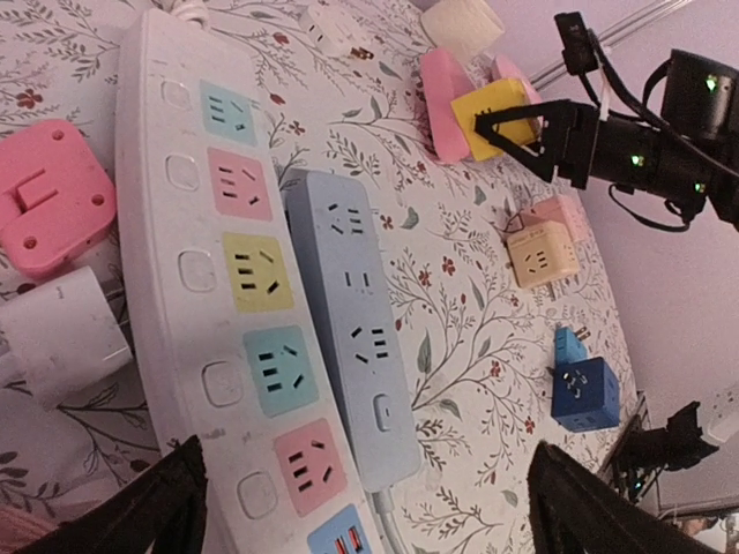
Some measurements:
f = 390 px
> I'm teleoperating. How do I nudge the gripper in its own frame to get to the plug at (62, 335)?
107 mm to the left, then 20 mm up, then 26 mm forward
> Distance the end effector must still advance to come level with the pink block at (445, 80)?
325 mm
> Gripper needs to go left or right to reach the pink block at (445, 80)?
right
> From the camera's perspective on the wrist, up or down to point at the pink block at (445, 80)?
up
